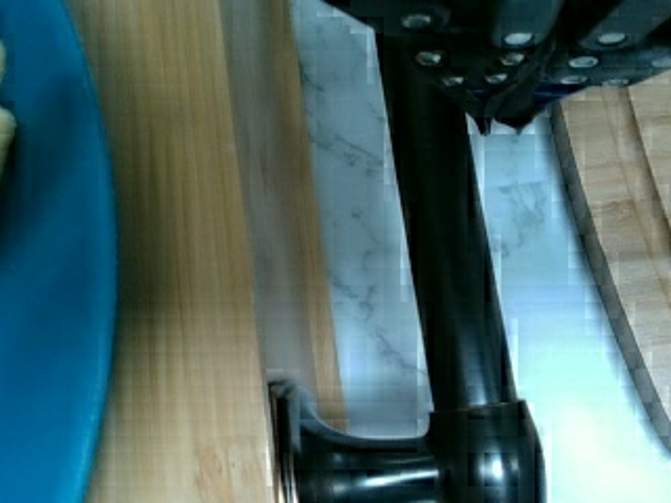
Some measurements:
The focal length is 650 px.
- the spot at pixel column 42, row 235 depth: 0.122 metres
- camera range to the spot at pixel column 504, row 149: 0.250 metres
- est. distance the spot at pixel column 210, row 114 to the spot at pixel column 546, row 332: 0.154 metres
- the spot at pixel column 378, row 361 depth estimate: 0.243 metres
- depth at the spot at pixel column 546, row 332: 0.236 metres
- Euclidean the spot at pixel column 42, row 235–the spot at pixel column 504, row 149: 0.179 metres
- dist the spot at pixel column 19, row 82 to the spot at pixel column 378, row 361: 0.157 metres
